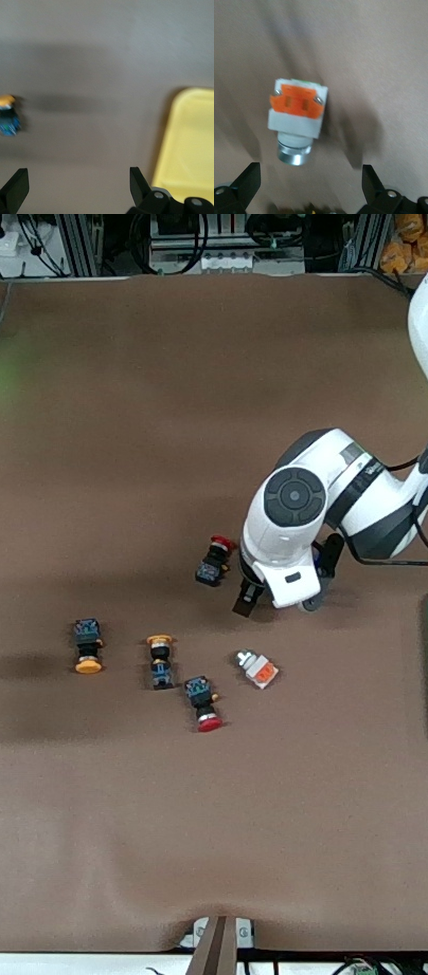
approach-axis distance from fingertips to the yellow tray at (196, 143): 0.195 m
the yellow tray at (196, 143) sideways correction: right by 0.238 m
